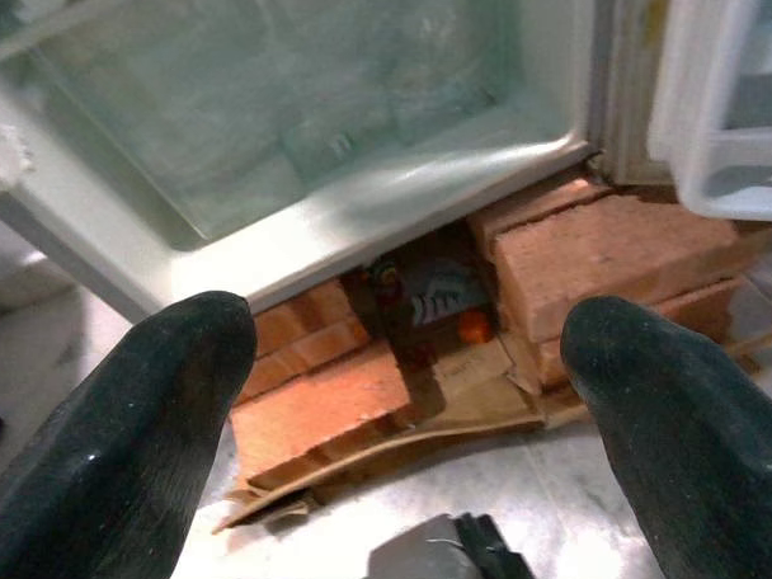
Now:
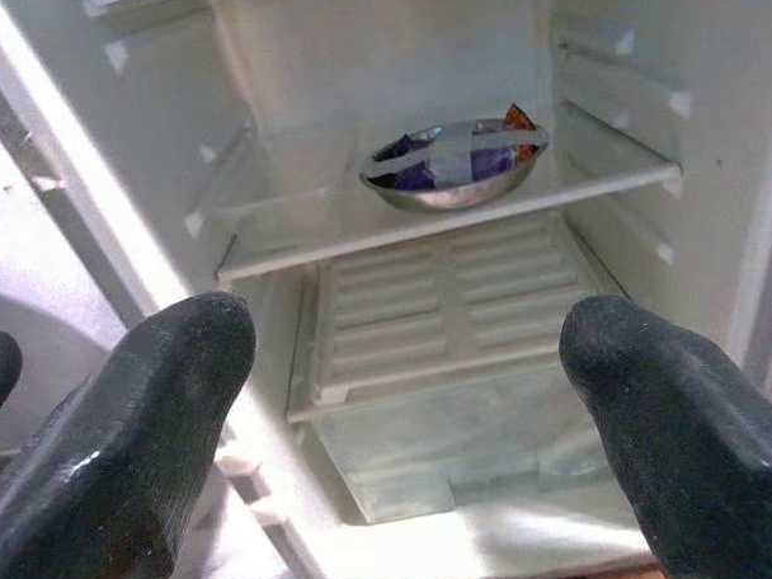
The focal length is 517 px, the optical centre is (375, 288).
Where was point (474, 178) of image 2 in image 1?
out of view
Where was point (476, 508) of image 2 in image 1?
[332, 187]
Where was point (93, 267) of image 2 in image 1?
out of view
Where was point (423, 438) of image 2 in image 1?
[220, 73]
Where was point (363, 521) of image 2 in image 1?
[197, 238]
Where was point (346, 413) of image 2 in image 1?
[79, 31]
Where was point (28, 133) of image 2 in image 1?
out of view
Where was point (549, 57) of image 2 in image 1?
out of view
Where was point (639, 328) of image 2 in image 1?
on the gripper
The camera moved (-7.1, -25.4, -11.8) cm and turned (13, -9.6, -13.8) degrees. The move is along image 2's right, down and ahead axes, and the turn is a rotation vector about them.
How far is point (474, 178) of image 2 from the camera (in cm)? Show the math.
In image 1: out of view, so can't triangulate
Depth by eye ≈ 41.9 cm
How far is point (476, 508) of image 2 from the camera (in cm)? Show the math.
In image 1: (332, 187)
Lens distortion: small
Corrected for the turn = (332, 187) rotated by (-13, 9.6, 13.8) degrees = (429, 308)
Disparity in y = 308 − 508 = -200 px
Pixels from centre = 308 − 288 = 20 px
Depth = (focal length × move down − pixels from centre × move ahead) ÷ disparity = (517 × (-25.4) − 20 × (-11.8)) ÷ (-200) = (-13131.8 − (-236)) ÷ (-200) = -12895.8 ÷ (-200) = 64.5 cm
